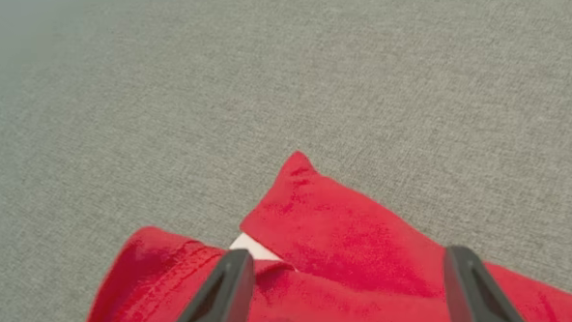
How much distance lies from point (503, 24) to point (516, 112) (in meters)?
0.070

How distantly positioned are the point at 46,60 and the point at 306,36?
22.1 centimetres

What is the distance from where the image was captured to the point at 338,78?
0.257 meters

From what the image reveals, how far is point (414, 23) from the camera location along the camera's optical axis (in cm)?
27.3

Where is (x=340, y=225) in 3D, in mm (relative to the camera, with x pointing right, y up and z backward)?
(19, -23, -164)

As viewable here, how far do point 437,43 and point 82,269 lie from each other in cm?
21.2

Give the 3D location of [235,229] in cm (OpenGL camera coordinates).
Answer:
(-2.2, -3.1, -20.9)

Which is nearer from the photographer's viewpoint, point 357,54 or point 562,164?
point 562,164

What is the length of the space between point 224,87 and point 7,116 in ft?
0.573

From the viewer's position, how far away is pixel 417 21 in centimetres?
27.3

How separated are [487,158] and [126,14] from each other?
0.319 meters

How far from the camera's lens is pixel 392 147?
0.211m

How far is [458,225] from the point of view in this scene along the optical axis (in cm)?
17.4

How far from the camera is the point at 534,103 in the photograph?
0.204 metres

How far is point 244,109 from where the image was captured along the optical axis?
264mm

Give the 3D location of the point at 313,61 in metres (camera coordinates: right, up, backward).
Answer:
(0.016, 0.055, -0.275)

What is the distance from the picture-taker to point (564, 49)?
0.222 metres

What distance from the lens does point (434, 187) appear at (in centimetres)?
18.9

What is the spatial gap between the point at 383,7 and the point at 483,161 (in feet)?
0.465
